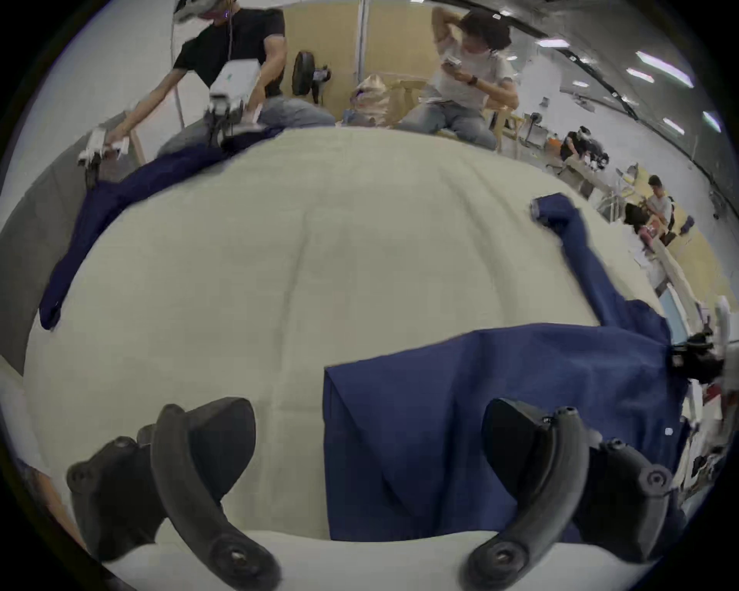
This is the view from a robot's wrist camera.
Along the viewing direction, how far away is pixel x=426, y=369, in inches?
4.8 in
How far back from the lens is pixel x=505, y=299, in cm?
17.4 cm
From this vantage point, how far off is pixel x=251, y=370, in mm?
126 mm
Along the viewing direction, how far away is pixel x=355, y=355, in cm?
13.9 cm
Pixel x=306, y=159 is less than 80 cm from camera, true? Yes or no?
yes
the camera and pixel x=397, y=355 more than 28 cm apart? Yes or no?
no
